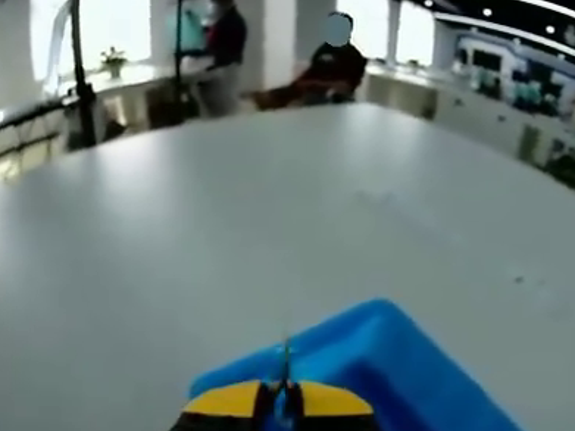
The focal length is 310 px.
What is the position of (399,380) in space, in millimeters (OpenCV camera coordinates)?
(72, 103, 169)

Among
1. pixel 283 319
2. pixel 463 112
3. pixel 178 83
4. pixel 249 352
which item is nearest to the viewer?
pixel 249 352

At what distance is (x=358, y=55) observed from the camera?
1944mm

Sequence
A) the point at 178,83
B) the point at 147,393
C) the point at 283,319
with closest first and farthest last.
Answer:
the point at 147,393 → the point at 283,319 → the point at 178,83

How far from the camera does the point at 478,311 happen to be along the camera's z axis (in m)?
0.241

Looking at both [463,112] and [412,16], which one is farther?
[412,16]

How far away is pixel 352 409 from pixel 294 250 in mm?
228

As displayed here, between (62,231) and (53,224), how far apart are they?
0.031 m

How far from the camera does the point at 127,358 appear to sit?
18.5cm

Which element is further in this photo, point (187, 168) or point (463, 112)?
point (463, 112)

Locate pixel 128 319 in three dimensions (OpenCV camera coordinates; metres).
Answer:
(-0.126, 0.082, 0.215)

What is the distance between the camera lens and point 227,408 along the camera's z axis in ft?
0.258

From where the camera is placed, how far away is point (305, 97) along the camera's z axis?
217.6 centimetres

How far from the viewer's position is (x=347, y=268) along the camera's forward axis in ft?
0.940

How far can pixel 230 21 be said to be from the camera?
1.880 meters

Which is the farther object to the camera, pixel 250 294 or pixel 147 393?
pixel 250 294

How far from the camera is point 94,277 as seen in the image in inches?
9.87

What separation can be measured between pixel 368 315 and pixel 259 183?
0.946ft

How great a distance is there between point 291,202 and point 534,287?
317 millimetres

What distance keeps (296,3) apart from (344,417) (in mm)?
3840

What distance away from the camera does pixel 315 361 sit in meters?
0.169

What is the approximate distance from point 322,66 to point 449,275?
6.841 ft

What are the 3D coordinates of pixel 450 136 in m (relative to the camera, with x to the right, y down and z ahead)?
(0.454, -0.224, 0.765)
